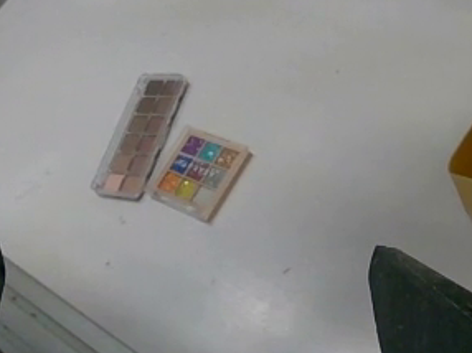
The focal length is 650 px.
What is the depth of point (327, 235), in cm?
47.1
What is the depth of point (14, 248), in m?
0.606
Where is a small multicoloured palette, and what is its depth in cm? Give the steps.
Position in the image: (205, 162)
Edge pixels: (180, 210), (218, 138)
Size in pixels = sqrt((218 - 180)^2 + (210 - 138)^2) = 81 px
Physical size: about 7.1 cm
Depth = focal length * physical size / size in pixels = 650 * 7.1 / 81 = 57.0 cm
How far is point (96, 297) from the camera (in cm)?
53.5
